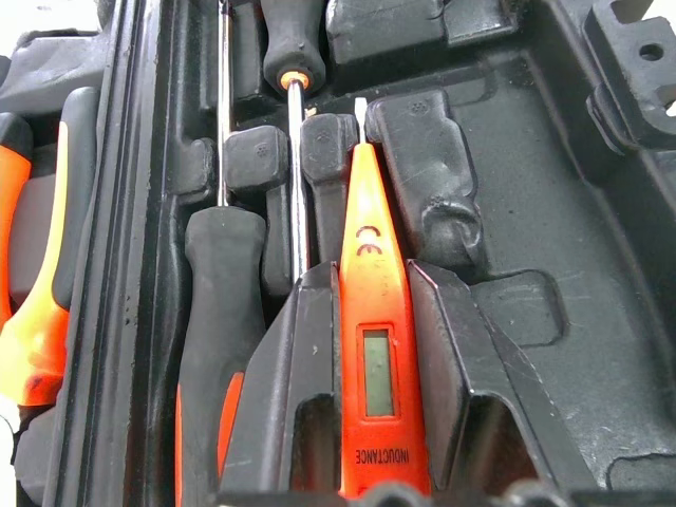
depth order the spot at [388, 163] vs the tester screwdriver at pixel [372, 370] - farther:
the spot at [388, 163]
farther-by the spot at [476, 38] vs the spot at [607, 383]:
0.031 m
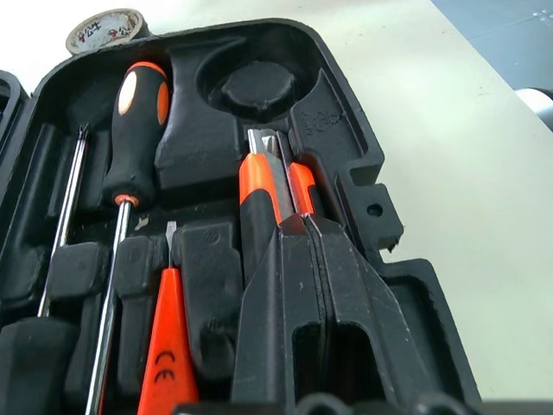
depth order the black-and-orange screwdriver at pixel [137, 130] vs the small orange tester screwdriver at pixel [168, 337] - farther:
the black-and-orange screwdriver
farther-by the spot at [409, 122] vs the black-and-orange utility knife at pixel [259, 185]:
0.047 m
